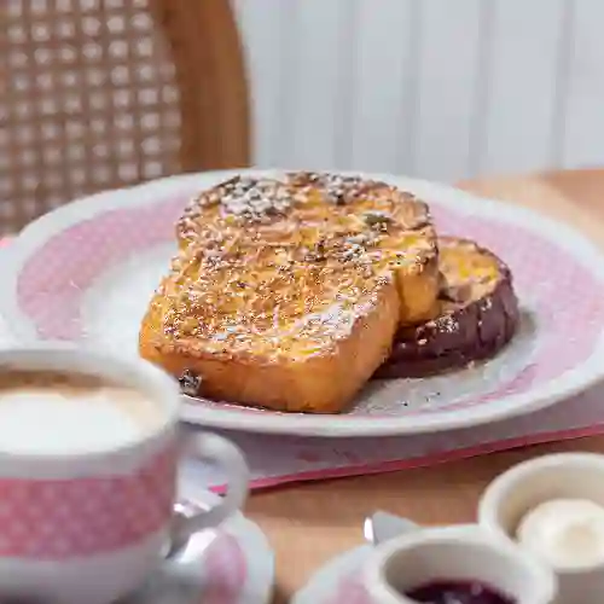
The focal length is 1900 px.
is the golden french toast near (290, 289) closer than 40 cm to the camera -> no
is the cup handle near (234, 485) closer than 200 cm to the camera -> yes
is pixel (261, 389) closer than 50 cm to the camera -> no
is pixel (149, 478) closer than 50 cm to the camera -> no
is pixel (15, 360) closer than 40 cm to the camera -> no
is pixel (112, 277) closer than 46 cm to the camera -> no
